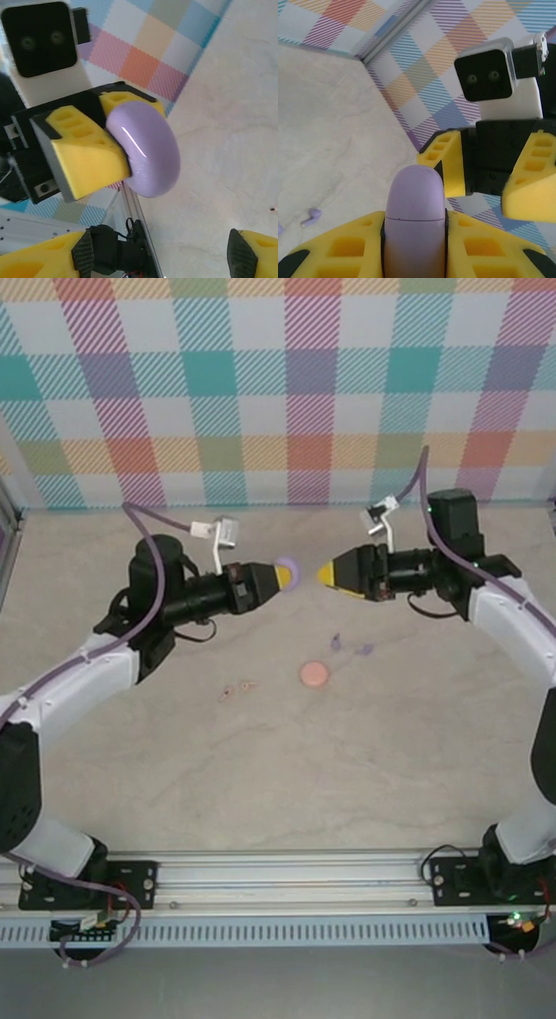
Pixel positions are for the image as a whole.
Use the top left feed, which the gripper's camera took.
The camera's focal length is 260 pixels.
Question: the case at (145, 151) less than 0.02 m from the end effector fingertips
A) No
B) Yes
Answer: A)

